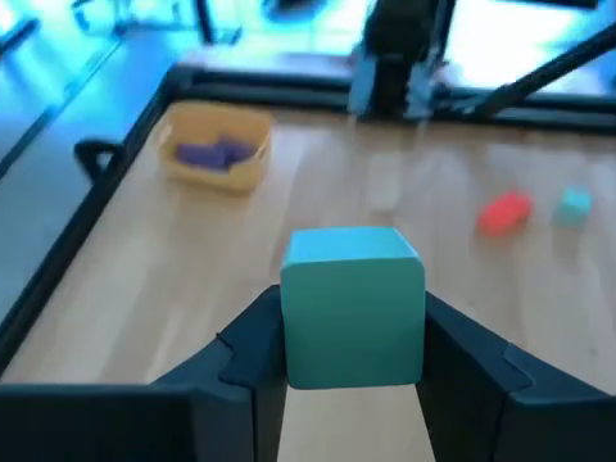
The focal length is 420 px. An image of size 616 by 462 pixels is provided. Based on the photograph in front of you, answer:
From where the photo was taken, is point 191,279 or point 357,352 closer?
point 357,352

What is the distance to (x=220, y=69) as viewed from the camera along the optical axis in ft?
2.40

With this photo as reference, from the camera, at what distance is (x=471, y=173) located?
57.9 cm

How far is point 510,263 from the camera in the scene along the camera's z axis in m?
0.49

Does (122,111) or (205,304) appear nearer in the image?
(205,304)

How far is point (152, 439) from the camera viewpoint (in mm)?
36

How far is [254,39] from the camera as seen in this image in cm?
259.7

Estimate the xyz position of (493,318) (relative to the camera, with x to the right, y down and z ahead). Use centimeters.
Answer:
(20.3, 9.6, 44.8)

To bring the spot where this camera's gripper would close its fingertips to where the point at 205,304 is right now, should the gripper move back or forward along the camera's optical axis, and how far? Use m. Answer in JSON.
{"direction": "forward", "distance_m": 0.364}

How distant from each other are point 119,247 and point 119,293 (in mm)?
68

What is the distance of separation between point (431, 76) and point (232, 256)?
17.96 inches

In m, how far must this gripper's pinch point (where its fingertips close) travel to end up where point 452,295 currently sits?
0.39

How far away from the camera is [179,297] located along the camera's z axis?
1.575 feet

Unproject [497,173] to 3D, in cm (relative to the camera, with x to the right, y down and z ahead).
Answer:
(26.6, -8.0, 57.7)

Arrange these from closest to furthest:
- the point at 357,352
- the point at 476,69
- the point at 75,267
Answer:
1. the point at 357,352
2. the point at 75,267
3. the point at 476,69

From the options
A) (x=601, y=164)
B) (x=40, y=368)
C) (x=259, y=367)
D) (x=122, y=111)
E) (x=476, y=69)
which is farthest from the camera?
(x=122, y=111)

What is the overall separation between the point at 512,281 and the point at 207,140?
0.46 metres

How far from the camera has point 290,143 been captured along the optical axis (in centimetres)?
63.4

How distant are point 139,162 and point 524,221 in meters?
0.54

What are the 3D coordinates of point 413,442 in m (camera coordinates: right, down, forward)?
(0.099, 0.197, 0.381)

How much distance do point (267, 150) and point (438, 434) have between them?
523 millimetres

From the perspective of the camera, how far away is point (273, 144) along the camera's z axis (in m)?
0.63

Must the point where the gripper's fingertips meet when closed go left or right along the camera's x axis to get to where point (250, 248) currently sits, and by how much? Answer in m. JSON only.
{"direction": "left", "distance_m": 0.083}

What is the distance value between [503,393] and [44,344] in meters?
0.51

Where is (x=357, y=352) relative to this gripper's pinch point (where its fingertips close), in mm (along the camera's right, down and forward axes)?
(-1, 6, -22)

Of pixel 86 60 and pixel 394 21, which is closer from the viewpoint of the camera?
pixel 394 21

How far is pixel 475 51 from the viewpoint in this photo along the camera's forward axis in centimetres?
76.0
